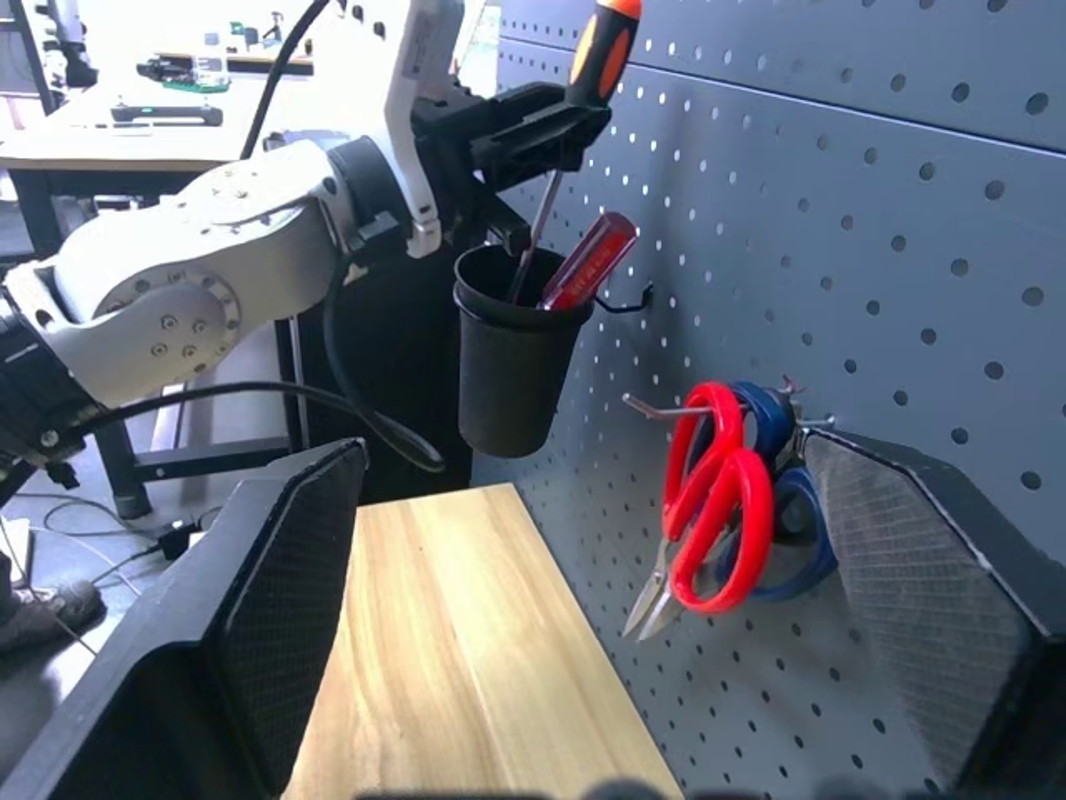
What's the 3D distance the red-handled screwdriver at (583, 264) to the black cup at (508, 365)? Use cm.
7.0

Planning a pinch grasp on the red-handled screwdriver at (583, 264): how wide is it? Use cm.
2.2

How big is the red-handled screwdriver at (583, 264) along its longest side? Use cm.
6.0

Let me know the depth of the slim screwdriver at (603, 54). Use cm.
29.5

What's the camera's distance to the red-handled screwdriver at (583, 264)? Use cm.
33.3

